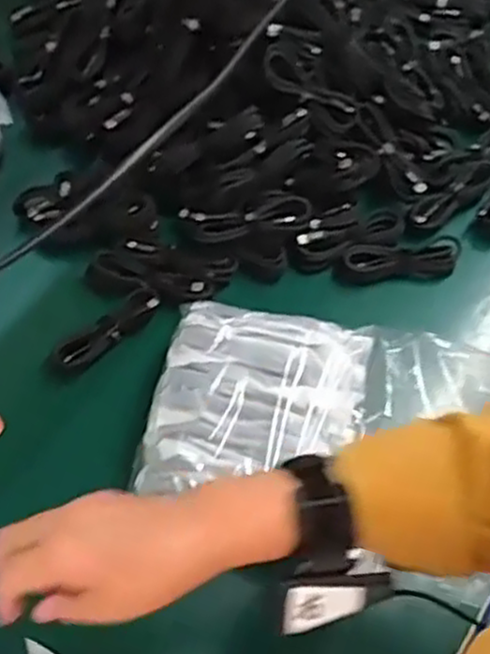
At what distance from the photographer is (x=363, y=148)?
0.789 m

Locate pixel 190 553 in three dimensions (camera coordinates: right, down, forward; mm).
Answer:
(-29, 120, 378)

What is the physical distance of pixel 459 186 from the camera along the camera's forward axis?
80.9cm

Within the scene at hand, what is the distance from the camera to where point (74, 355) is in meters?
0.650

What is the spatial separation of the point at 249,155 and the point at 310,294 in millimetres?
142

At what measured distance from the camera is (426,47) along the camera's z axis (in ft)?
3.018

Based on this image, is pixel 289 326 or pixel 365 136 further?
pixel 365 136

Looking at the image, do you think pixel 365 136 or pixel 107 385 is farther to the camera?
pixel 365 136

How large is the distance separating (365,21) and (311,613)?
73.2cm

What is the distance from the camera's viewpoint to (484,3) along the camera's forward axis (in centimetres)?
97.8

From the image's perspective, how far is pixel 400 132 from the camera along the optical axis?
32.59 inches

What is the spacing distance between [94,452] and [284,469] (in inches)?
10.28

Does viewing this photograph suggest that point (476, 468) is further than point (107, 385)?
No

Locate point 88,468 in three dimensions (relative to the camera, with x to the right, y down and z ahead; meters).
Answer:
(-0.133, 0.121, 0.613)

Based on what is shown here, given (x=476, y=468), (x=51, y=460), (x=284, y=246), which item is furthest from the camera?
(x=284, y=246)

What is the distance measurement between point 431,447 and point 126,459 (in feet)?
0.992

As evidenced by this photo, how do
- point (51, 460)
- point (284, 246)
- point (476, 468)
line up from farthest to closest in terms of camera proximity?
point (284, 246), point (51, 460), point (476, 468)

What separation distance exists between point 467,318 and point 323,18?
0.321m

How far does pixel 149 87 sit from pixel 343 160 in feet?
0.624

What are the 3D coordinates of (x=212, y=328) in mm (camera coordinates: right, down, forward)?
(-29, 5, 622)

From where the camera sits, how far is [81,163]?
31.10 inches

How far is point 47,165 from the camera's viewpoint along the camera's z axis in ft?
2.588

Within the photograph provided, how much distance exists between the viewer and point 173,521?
1.254ft
